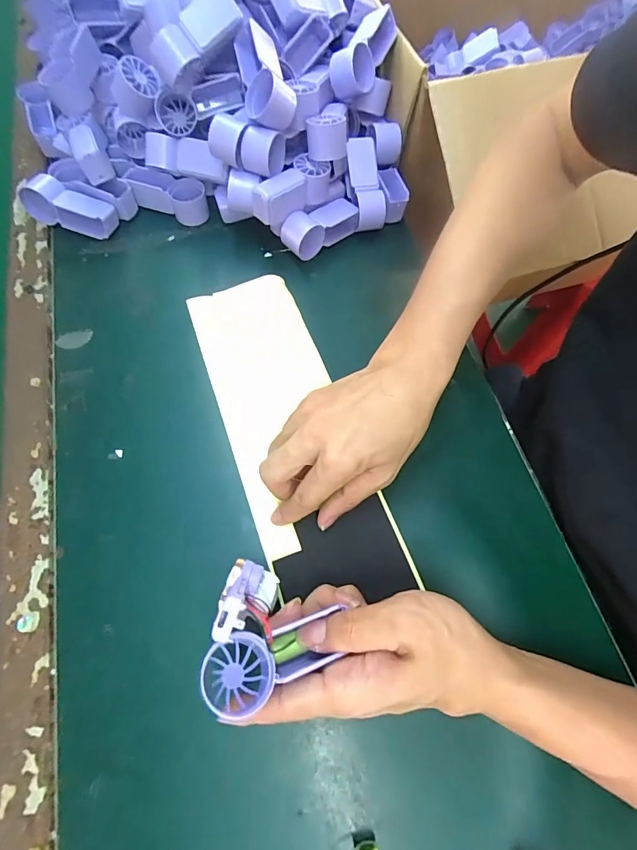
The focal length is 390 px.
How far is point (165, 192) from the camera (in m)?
0.417
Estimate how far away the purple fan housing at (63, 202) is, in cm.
41.7
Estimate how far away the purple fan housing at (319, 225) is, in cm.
43.1
